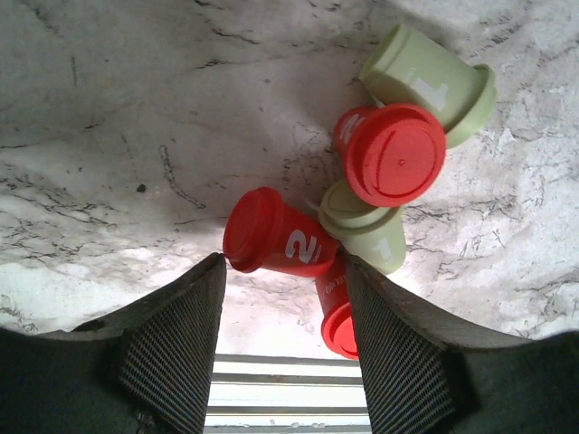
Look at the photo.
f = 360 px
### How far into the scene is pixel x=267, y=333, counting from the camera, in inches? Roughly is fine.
8 inches or so.

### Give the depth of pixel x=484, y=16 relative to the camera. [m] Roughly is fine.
Around 0.14 metres.

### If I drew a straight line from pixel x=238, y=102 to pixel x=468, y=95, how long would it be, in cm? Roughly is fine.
Estimated: 8 centimetres.

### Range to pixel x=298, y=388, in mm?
225 millimetres.

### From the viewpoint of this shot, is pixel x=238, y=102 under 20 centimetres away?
yes

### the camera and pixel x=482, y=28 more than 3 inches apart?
yes

